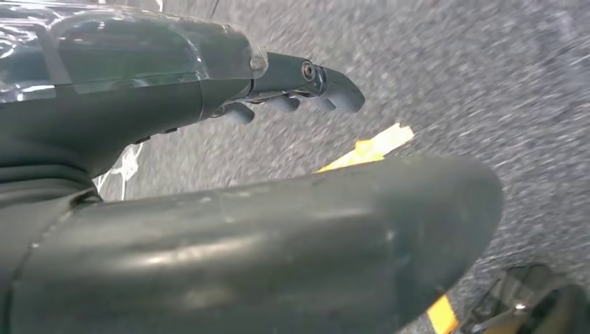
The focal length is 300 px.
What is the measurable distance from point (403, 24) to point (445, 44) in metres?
0.040

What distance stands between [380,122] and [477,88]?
0.074m

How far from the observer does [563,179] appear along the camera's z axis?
0.185 m

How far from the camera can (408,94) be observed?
24.2 cm

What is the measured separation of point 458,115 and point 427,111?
0.022m

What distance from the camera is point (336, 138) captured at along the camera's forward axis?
280 millimetres

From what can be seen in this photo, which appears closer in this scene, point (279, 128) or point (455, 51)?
point (455, 51)

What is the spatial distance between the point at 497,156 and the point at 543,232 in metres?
0.055

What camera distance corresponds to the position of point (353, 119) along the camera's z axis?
270 mm

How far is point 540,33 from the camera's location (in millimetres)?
192

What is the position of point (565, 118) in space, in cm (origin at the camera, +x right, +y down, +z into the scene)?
(16.7, -3.2, 18.4)

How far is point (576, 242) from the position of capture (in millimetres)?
180

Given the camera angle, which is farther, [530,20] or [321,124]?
[321,124]

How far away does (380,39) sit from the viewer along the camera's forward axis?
10.10 inches

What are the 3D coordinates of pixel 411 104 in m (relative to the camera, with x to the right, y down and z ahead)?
(0.093, -0.052, 0.241)

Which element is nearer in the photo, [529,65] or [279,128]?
[529,65]

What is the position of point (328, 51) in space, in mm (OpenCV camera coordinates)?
(30, -114, 287)

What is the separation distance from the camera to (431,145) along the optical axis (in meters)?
0.231

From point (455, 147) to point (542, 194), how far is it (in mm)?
60

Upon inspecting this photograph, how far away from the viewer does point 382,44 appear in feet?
0.839

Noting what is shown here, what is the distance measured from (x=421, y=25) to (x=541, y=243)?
0.179 m
